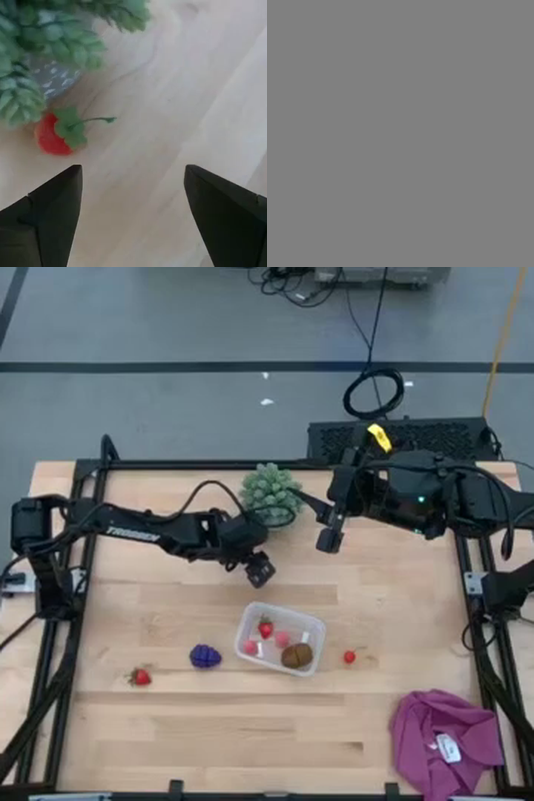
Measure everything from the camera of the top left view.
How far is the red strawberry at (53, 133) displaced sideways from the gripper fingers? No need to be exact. left 5 cm
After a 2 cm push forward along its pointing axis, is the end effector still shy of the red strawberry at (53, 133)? yes
